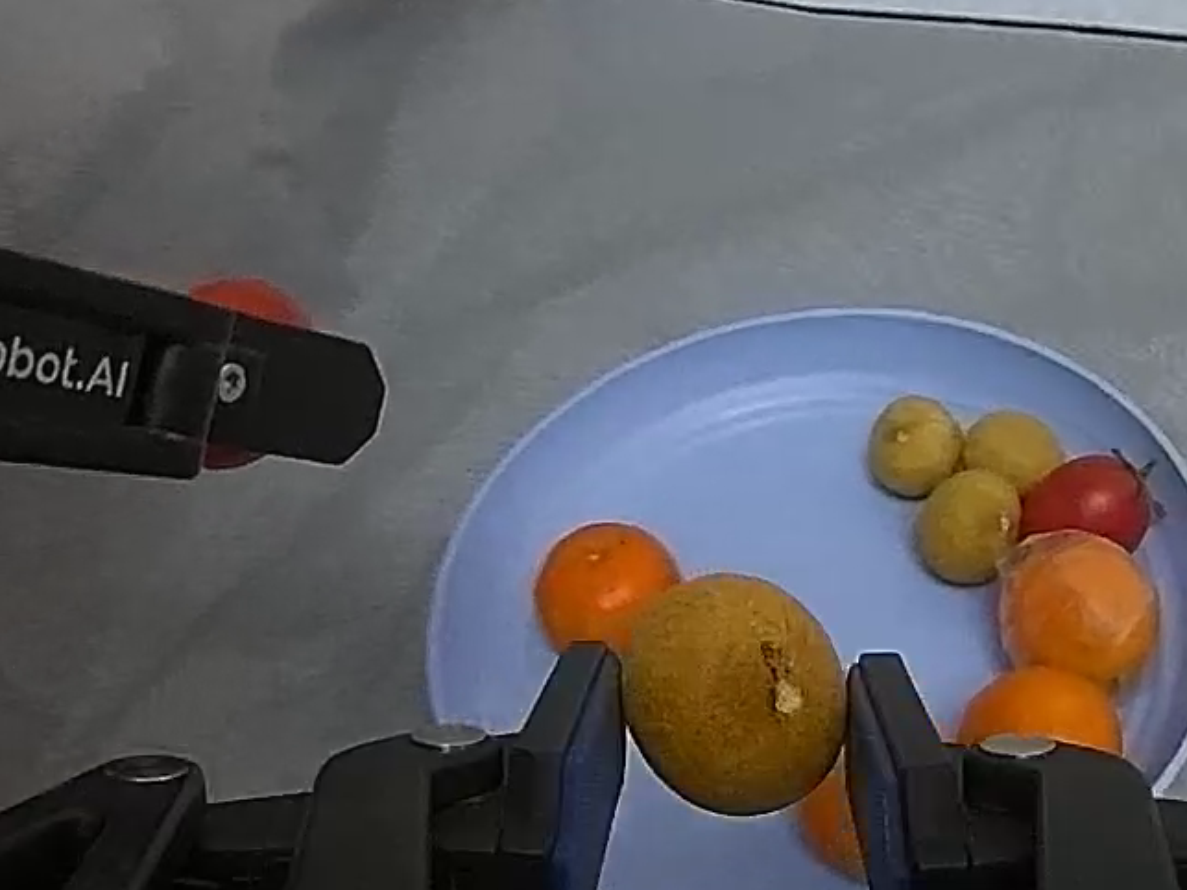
Operator: To swap the small red tomato at (1103, 499) and the brown-green fruit at (733, 673), which way should someone at the camera slide the small red tomato at (1103, 499), left or right?
Robot: left
Operator: Suppose someone insists the orange at (600, 573) is not closer to the camera than the brown-green fruit at (733, 673). Are they wrong or right?
Robot: right
Operator: In a depth map where nearer surfaces are rendered brighter, which of the brown-green fruit at (733, 673) or the orange at (600, 573) would appear brighter?
Robot: the brown-green fruit
Operator: In the camera view, does sliding the small red tomato at (1103, 499) toward the brown-green fruit at (733, 673) mean moving it left or right?
Robot: left
